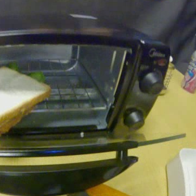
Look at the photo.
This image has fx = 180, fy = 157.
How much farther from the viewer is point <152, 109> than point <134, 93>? 6.8 inches.
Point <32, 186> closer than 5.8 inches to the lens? Yep.
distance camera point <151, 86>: 9.4 inches.
